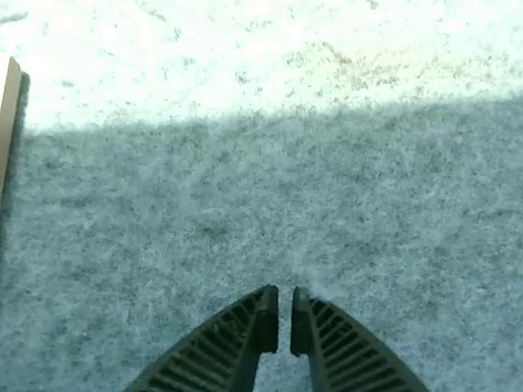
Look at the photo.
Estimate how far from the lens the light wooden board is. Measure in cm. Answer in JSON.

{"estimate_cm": 16.7}

